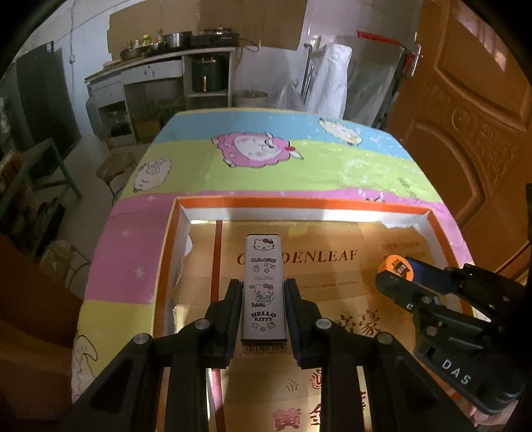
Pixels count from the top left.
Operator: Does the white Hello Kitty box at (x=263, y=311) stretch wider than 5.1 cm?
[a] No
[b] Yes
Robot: a
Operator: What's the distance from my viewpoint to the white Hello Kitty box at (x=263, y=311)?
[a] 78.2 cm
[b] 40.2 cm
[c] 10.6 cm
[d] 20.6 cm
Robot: c
